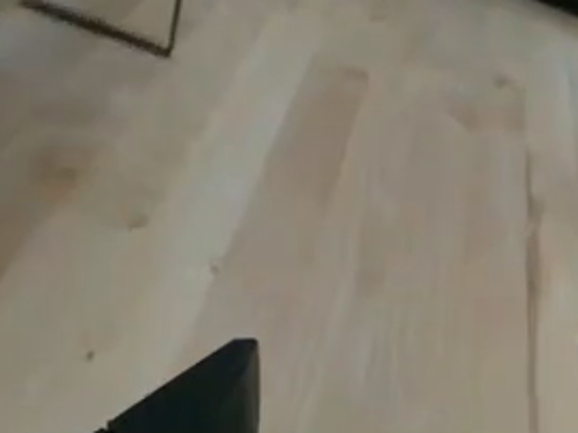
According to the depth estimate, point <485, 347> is 38.4 cm from the camera.
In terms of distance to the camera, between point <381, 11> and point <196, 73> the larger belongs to point <381, 11>.
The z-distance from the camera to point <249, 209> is 41.7 cm.
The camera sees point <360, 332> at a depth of 37.1 cm.
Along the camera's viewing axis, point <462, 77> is 59.0 cm out.
